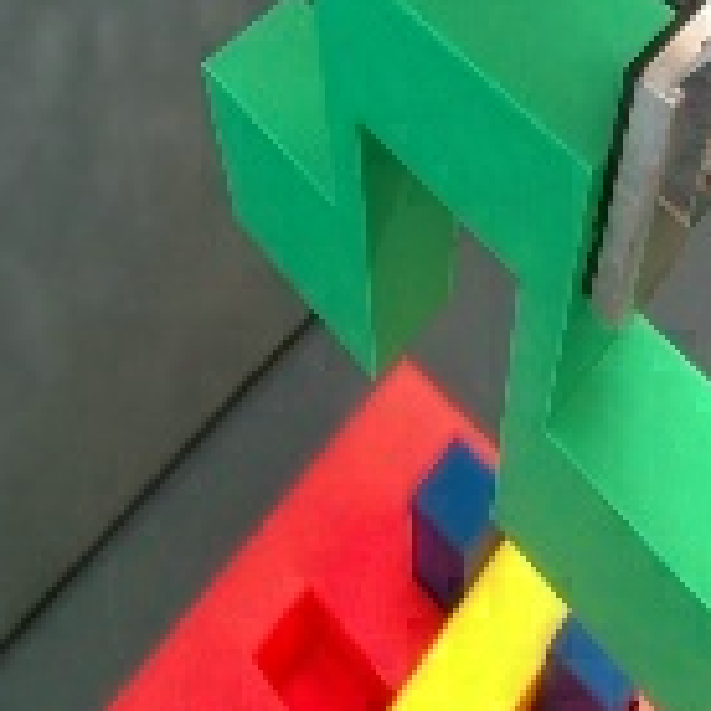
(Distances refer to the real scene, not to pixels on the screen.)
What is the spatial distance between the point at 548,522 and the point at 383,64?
0.09 metres

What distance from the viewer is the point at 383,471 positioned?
1.303ft

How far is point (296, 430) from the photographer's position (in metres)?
0.48

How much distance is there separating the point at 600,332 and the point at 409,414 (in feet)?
0.81

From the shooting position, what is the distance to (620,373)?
0.579 ft

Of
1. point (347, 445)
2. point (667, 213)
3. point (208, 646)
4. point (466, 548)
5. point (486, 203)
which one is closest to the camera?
point (667, 213)

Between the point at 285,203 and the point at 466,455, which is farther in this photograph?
the point at 466,455

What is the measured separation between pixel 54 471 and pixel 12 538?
1.21 inches

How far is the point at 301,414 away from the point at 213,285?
0.247 ft

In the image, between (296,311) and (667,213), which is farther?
(296,311)

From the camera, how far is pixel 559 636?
29.9cm

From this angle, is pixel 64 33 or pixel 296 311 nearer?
pixel 64 33

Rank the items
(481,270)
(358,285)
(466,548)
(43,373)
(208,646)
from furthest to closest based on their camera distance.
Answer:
(481,270) → (43,373) → (208,646) → (466,548) → (358,285)

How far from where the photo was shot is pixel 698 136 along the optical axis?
109 mm

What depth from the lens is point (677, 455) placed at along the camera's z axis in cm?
16.8

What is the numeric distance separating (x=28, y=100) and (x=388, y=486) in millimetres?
235

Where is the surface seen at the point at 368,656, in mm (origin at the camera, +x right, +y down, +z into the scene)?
(6, 98, 358)

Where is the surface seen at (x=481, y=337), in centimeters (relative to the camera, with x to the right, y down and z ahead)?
(7.8, -0.8, 49.3)

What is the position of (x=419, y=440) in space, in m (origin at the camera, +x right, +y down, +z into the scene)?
(0.033, 0.031, 0.402)

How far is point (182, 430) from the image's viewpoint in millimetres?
468

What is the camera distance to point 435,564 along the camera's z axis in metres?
0.34

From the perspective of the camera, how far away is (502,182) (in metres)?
0.14

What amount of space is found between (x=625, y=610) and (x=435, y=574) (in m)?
0.17
